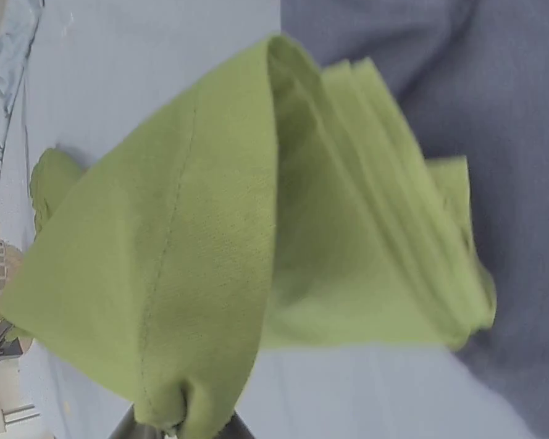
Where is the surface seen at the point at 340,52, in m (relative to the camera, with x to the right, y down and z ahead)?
(0.025, -0.055, 0.105)

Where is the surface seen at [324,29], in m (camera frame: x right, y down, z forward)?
(0.021, -0.067, 0.109)

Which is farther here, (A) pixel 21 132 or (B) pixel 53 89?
(A) pixel 21 132

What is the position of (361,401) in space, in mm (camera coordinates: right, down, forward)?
(37, 68, 116)

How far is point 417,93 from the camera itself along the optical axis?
9.1cm

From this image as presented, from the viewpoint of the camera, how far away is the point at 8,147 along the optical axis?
747 mm

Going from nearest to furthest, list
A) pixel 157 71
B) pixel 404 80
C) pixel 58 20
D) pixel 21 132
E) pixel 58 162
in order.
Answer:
pixel 404 80
pixel 157 71
pixel 58 162
pixel 58 20
pixel 21 132

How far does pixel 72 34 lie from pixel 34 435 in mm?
3762

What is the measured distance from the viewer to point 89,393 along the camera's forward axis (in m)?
0.323

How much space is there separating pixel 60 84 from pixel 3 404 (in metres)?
3.608

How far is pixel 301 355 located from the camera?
13.3 centimetres

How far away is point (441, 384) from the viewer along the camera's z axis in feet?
0.323

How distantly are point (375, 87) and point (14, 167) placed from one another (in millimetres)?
879

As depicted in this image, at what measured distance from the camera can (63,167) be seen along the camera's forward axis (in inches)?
11.70

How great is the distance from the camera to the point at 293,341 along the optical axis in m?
0.127

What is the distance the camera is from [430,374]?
101 millimetres

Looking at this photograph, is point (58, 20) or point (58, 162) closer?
point (58, 162)

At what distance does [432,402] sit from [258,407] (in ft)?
0.279

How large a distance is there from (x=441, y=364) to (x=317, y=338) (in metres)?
0.045

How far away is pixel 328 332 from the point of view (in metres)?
0.117

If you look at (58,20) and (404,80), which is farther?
(58,20)

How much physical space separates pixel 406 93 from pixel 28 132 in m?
0.672

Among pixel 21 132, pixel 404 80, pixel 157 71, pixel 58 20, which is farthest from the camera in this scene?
pixel 21 132
